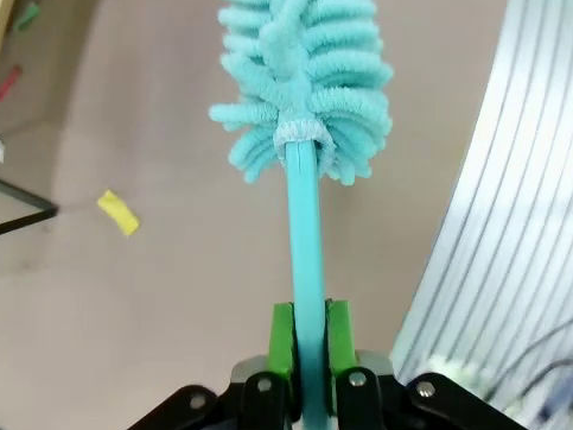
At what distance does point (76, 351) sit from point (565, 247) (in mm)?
679

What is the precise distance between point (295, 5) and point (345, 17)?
1.7 centimetres

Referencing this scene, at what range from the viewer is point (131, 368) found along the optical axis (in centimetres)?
46.9

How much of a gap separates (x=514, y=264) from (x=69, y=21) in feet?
2.127

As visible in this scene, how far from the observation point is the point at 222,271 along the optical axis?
437 millimetres

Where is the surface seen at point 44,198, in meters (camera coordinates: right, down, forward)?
(-0.279, -0.017, 0.444)

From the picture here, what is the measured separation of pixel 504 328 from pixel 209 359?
0.420 m

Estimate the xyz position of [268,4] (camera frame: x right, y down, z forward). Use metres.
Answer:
(-0.006, -0.069, 0.130)

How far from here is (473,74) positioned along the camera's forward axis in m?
0.379

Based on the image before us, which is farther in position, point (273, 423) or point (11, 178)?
point (11, 178)

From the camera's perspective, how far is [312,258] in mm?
128

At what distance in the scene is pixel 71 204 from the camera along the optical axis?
440 mm

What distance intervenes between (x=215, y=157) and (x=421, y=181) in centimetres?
20.2

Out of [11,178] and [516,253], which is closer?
[11,178]

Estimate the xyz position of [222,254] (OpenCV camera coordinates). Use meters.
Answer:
(-0.065, 0.040, 0.434)

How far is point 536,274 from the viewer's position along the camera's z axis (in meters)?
0.548

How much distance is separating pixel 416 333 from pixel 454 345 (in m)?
0.063

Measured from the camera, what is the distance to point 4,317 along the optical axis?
0.479 metres

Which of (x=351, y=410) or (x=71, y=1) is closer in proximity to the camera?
(x=351, y=410)

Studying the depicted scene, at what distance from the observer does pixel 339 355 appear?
117 millimetres

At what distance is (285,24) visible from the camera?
0.393ft

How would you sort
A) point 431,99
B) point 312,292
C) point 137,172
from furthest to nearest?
point 137,172 > point 431,99 > point 312,292

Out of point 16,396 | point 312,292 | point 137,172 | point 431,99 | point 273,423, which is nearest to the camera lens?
point 273,423
